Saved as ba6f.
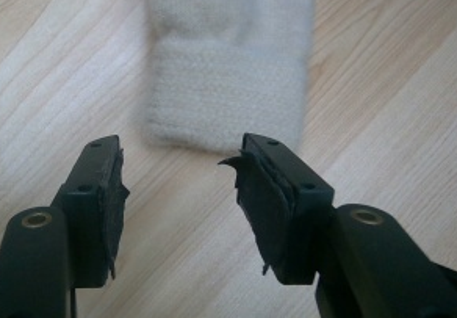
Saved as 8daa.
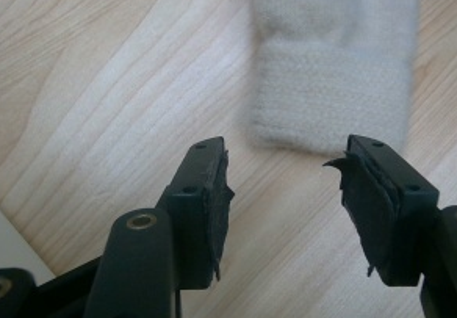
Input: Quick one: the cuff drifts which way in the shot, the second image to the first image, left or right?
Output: left
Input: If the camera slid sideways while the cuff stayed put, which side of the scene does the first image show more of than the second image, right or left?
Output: right
